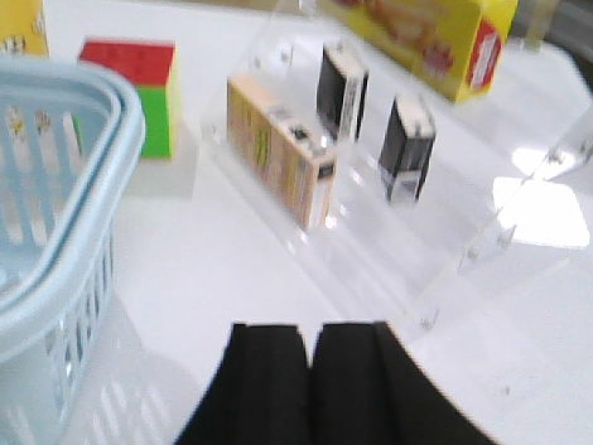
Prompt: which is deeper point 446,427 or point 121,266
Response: point 121,266

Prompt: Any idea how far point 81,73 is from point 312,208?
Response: about 23 centimeters

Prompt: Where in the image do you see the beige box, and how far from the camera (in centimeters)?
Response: 279,146, 55 centimeters

